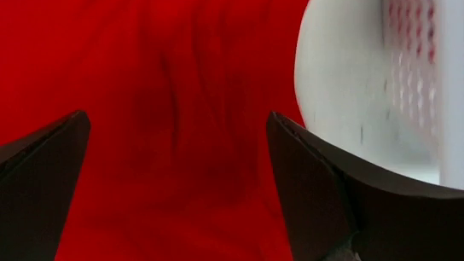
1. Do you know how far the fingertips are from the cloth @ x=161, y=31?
About 9.3 centimetres straight-line.
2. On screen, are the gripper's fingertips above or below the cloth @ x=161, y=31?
In the image, the gripper's fingertips are below the cloth @ x=161, y=31.
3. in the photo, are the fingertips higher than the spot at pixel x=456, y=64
No.
